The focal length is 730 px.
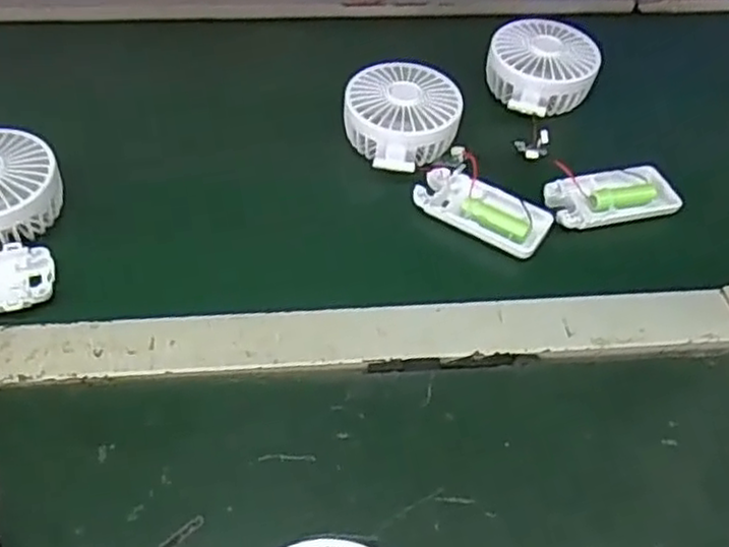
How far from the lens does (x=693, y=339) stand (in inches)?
18.50

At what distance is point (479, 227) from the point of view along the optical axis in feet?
1.689

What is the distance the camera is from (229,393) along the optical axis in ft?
1.371

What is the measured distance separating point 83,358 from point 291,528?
0.518 feet

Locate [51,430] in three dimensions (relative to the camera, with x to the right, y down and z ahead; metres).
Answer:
(-0.173, 0.087, 0.395)

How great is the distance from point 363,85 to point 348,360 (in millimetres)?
230

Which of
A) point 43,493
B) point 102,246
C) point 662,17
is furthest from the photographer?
point 662,17

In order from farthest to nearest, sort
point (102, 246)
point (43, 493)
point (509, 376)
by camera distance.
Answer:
point (102, 246)
point (509, 376)
point (43, 493)

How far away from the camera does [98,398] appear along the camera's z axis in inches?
16.07

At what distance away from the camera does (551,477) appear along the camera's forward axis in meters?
0.407

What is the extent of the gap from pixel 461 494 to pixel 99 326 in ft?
0.764

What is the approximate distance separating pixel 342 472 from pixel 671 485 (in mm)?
182

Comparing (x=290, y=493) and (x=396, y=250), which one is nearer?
(x=290, y=493)

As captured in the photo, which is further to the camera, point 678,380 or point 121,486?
point 678,380

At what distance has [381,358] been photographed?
0.442 m

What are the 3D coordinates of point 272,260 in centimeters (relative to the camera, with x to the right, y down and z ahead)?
(-7.1, -1.0, 56.5)

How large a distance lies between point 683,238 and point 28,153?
45.8 cm

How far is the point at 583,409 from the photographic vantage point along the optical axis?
0.437m

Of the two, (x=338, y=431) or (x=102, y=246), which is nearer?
(x=338, y=431)

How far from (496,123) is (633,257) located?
0.149 meters

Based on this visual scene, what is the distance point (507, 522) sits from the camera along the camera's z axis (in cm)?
38.7

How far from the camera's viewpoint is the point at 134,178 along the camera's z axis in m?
0.542

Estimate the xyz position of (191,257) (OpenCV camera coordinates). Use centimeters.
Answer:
(-13.3, -1.2, 55.3)
